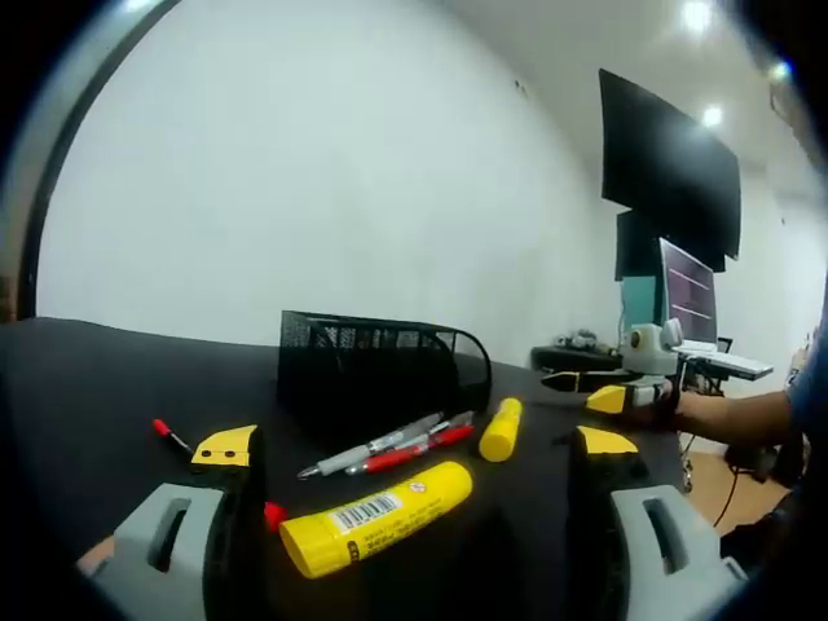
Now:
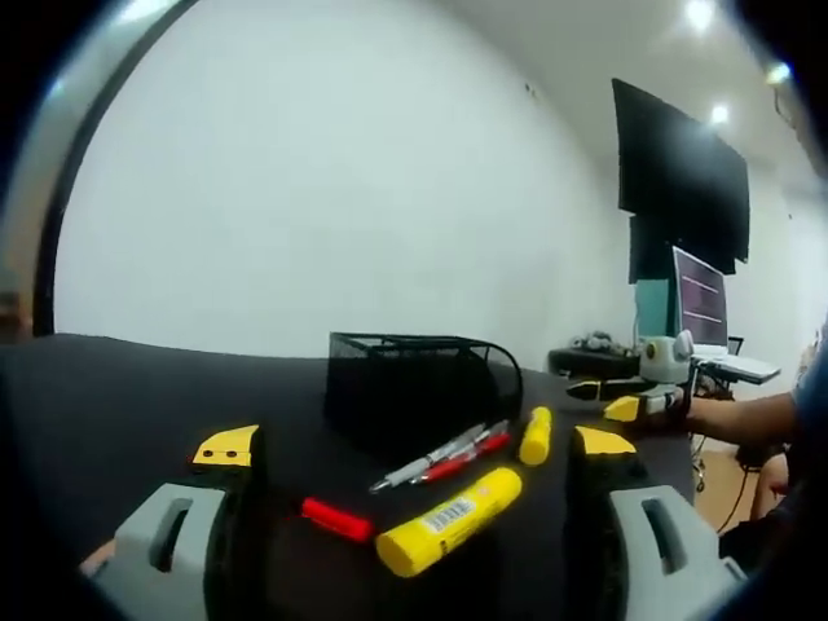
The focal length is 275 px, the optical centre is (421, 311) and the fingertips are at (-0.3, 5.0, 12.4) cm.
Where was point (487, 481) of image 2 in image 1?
[426, 476]
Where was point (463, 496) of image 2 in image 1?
[391, 491]
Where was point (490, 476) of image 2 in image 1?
[432, 471]
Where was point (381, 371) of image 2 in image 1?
[332, 353]
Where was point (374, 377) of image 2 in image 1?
[325, 359]
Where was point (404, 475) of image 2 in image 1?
[339, 463]
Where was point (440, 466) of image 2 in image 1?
[384, 456]
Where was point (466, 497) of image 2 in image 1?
[393, 492]
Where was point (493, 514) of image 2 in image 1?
[434, 513]
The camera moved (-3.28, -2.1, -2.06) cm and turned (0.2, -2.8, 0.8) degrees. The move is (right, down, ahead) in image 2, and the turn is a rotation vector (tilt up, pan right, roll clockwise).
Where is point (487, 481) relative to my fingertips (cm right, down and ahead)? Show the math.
In image 1: (426, 476)
Lens distortion: too large to triangulate
Depth by eye ≈ 15.2 cm
Right of the camera ≈ 4.4 cm
Down from the camera ≈ 11.2 cm
Offset = (right, down, depth) - fingertips = (4.4, 11.2, 15.2) - (-0.3, 5.0, 12.4) = (4.7, 6.2, 2.8) cm
Between the fingers? no
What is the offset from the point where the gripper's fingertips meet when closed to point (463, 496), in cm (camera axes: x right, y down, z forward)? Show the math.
In image 1: (391, 491)
Lens distortion: too large to triangulate
Depth by eye ≈ 13.7 cm
Right of the camera ≈ 2.6 cm
Down from the camera ≈ 11.1 cm
Offset = (right, down, depth) - fingertips = (2.6, 11.1, 13.7) - (-0.3, 5.0, 12.4) = (2.9, 6.1, 1.3) cm
Between the fingers? no
